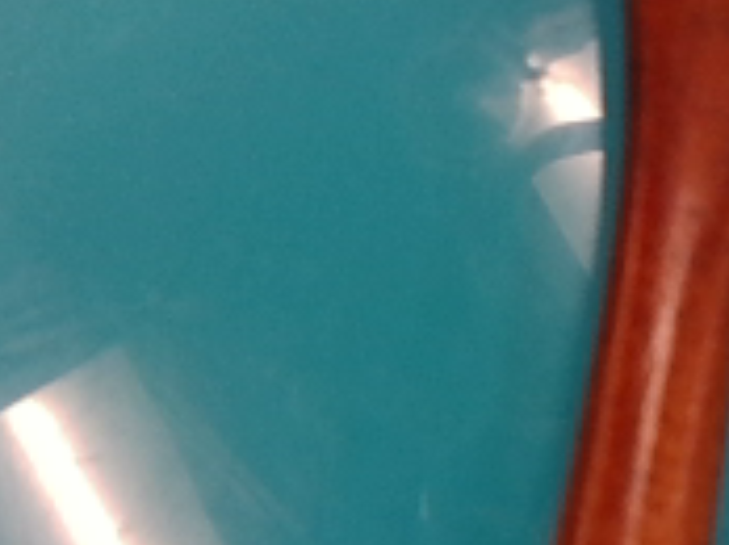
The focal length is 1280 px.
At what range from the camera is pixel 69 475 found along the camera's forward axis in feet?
0.268

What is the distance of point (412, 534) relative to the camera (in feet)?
0.257

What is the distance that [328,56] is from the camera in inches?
3.41

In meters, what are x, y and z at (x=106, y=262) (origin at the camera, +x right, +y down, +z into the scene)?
(-0.017, -0.001, 0.085)

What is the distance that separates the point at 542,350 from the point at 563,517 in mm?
11

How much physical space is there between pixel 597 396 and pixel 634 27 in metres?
0.024

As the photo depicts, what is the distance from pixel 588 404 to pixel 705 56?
0.073 feet

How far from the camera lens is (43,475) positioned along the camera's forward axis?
0.082 meters

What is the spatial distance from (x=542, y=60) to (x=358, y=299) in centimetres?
2.0

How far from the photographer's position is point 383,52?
86 mm

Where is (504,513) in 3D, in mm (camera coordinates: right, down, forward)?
(9, 15, 78)

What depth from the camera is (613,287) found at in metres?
0.078

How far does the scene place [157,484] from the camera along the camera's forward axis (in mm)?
81

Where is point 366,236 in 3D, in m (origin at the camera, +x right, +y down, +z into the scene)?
(0.000, -0.002, 0.083)

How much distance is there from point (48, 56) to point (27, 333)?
0.75 inches

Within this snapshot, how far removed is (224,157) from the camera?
0.086 metres

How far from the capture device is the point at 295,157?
0.085 m
